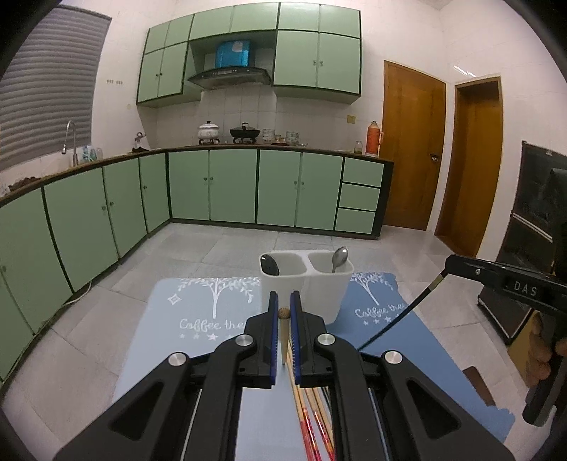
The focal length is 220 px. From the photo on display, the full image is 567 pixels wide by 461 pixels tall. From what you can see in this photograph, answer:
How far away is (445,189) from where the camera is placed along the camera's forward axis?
2069mm

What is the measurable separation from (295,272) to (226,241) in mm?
1512

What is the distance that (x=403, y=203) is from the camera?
7.735ft

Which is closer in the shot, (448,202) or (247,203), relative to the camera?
(247,203)

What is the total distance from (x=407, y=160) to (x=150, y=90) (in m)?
2.99

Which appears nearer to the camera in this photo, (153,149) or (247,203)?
(247,203)

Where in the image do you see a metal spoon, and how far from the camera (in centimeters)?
(339, 258), 37.5 centimeters

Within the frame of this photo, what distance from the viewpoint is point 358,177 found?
1.76 meters

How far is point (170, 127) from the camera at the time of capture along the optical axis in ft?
7.04

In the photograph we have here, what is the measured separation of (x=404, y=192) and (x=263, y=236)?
1776 mm

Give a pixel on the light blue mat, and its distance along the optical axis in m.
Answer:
(198, 319), 0.364 m

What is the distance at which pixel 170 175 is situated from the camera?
1880 mm

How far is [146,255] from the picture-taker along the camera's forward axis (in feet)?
4.82

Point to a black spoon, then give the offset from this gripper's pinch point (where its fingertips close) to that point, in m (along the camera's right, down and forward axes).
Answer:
[270, 265], offset (-0.022, 0.005, 0.225)

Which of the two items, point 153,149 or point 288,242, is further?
point 153,149

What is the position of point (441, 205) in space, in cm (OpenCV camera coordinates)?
(198.5, -44.8, 217.9)

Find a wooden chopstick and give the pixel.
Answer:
(284, 333)

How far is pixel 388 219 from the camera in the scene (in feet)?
8.08

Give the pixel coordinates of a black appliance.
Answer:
[532,241]

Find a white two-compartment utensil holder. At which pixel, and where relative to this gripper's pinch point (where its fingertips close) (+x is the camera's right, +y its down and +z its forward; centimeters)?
(320, 283), offset (5.8, 3.2, 20.0)

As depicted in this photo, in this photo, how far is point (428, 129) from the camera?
1.91m

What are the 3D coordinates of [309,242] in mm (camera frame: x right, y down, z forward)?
(227, 13, 1879)

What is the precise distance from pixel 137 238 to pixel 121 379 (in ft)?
5.41
